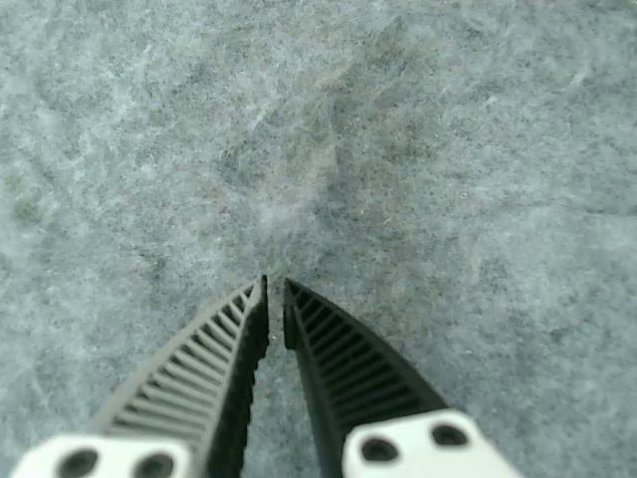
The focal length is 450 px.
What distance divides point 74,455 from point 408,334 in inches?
3.73

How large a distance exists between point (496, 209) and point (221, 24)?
0.114 m

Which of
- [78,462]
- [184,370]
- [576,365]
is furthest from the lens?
[576,365]

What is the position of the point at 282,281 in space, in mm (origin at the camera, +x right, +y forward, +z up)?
(-11, 141, -12)

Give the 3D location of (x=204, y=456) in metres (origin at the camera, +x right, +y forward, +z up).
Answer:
(-0.019, 0.075, -0.035)

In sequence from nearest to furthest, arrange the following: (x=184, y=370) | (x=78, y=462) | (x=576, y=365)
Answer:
(x=78, y=462) < (x=184, y=370) < (x=576, y=365)

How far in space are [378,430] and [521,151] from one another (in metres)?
0.113

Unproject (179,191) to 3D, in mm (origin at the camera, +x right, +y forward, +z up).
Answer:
(-45, 147, 16)

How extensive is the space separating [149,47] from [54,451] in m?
0.134

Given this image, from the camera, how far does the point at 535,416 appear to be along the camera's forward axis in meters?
0.134

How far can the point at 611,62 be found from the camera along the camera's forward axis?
0.158m

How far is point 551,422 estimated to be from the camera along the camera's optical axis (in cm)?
13.4

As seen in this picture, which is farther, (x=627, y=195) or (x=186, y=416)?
(x=627, y=195)

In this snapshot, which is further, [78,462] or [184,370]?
[184,370]

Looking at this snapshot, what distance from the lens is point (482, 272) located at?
142 mm

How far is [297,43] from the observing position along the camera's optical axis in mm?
158

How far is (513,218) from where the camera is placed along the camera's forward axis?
5.73 inches

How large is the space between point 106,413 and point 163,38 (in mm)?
128

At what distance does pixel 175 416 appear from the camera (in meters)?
0.084

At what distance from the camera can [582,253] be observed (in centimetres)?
14.4

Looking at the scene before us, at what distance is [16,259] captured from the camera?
14.2 centimetres

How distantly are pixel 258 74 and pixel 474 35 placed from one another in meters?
0.077

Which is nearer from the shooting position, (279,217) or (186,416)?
(186,416)
